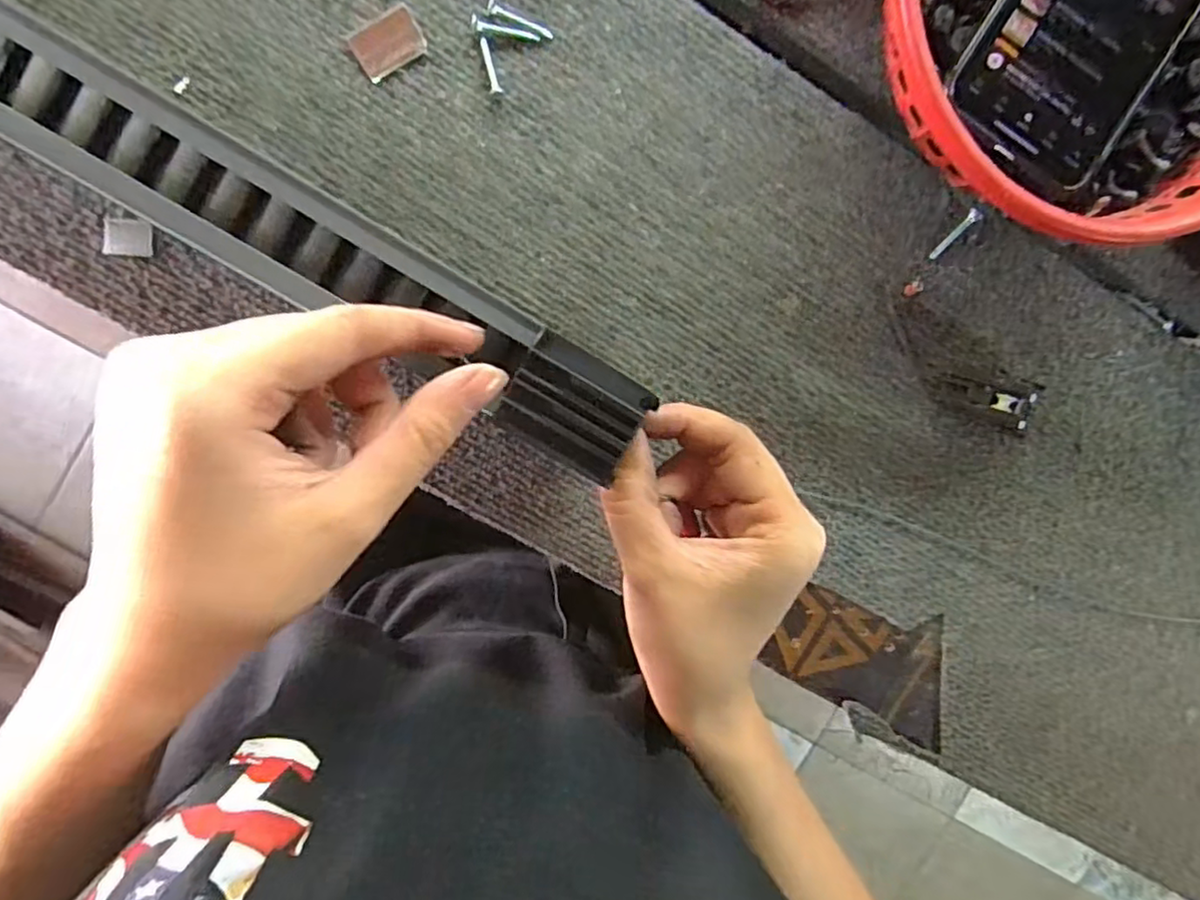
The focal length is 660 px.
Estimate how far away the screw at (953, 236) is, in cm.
32.2
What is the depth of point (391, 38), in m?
0.286
